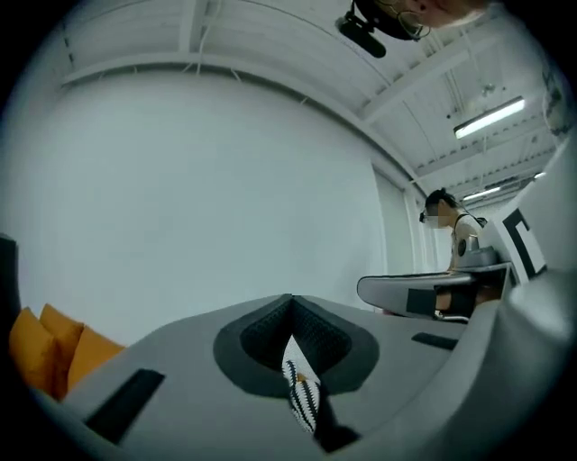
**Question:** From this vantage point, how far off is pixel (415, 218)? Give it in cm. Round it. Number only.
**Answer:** 204

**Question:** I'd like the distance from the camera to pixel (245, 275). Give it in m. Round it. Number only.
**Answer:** 0.59

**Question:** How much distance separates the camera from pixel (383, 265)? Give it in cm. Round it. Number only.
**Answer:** 109

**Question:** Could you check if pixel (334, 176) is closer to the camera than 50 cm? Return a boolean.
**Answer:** False

